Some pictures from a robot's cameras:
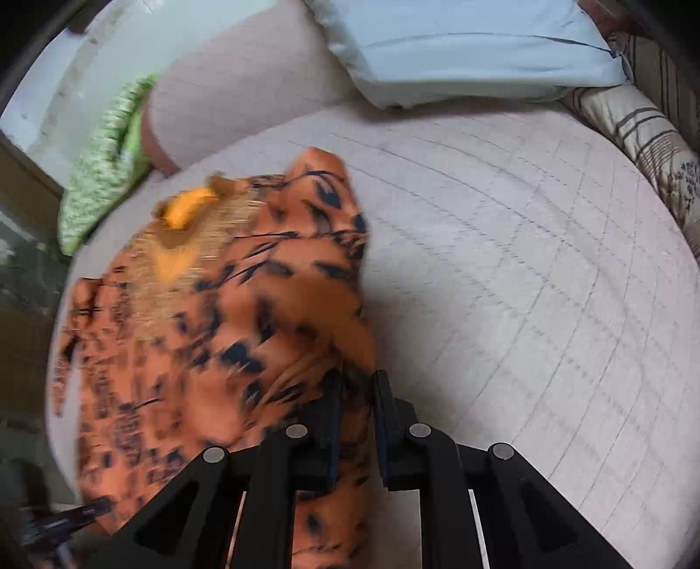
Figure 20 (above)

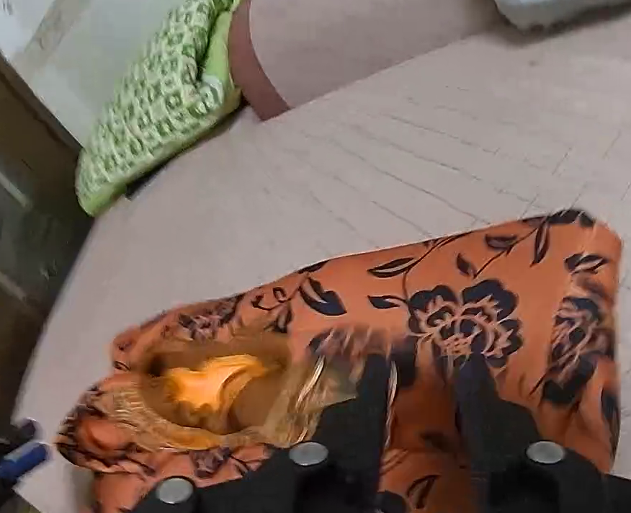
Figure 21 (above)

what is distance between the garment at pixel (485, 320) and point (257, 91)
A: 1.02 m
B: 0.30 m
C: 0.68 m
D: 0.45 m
C
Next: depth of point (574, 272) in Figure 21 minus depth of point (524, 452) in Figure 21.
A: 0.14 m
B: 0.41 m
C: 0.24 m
A
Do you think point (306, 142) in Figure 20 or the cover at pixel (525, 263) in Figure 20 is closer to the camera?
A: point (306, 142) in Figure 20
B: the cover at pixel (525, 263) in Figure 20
B
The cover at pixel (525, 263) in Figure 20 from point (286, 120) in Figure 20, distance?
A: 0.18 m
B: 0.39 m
B
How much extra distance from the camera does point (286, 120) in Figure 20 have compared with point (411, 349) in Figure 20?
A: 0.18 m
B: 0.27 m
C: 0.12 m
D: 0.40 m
A
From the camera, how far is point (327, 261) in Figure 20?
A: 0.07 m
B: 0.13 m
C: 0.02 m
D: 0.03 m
B
